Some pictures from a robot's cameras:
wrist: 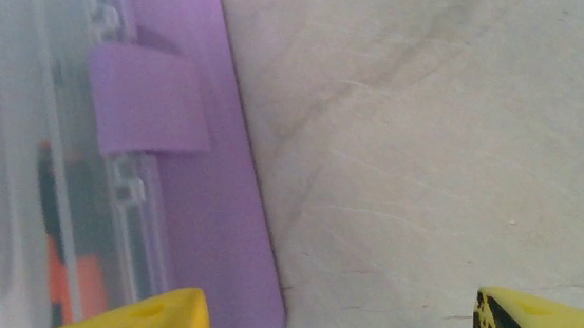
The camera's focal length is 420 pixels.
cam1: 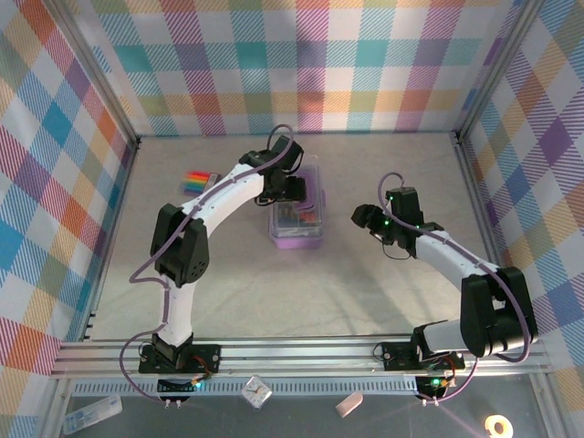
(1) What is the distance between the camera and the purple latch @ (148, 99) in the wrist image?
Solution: Roughly 182 mm from the viewpoint.
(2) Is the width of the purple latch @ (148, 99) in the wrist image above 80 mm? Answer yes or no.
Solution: no
